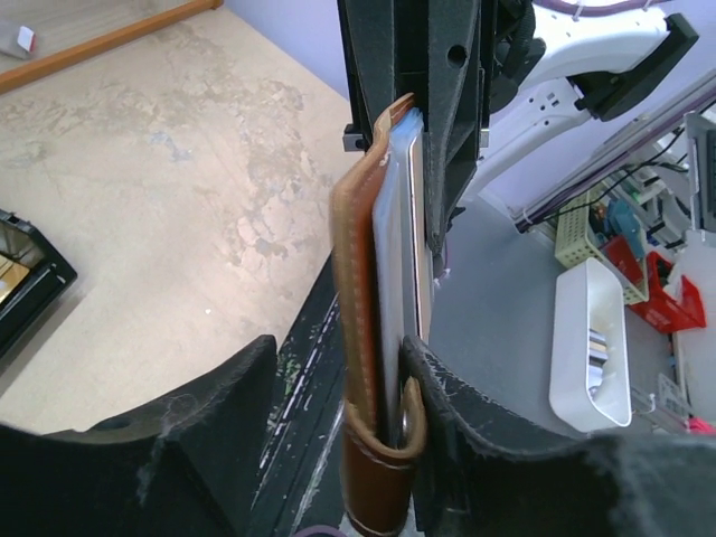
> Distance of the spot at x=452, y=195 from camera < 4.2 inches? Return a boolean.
false
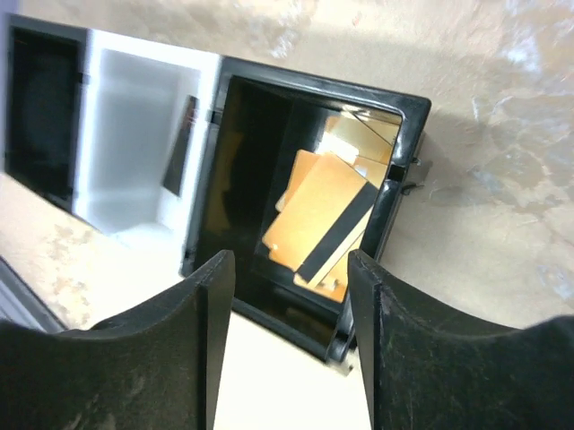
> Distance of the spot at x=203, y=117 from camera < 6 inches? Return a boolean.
false
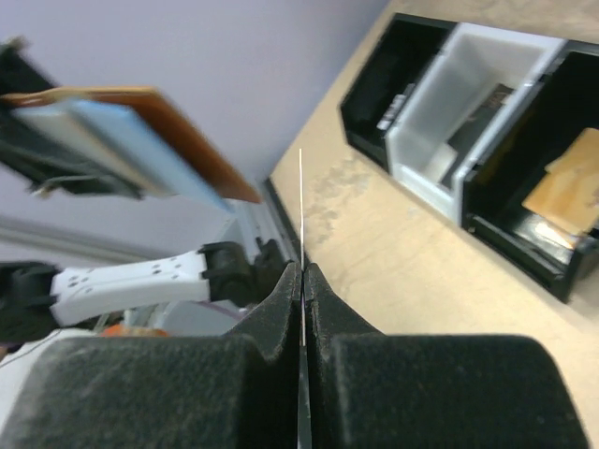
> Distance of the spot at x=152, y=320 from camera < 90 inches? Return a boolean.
true
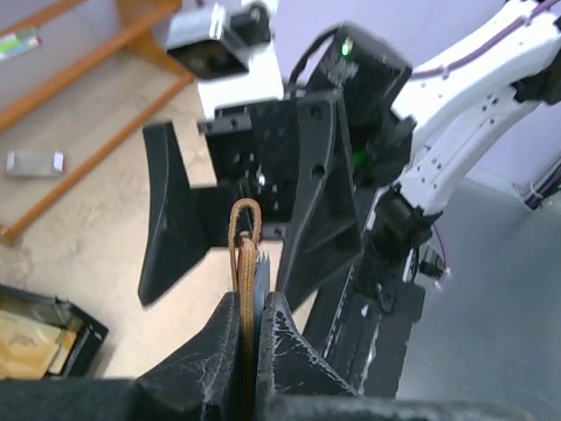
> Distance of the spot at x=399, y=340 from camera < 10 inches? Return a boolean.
false
